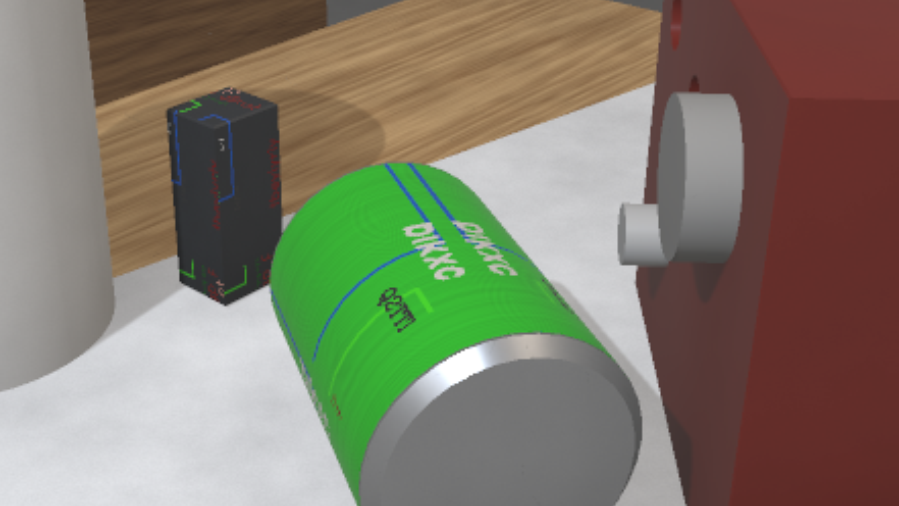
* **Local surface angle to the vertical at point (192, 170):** 0°
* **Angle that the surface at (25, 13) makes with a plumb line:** 0°
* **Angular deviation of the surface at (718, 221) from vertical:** 4°
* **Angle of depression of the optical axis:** 28°
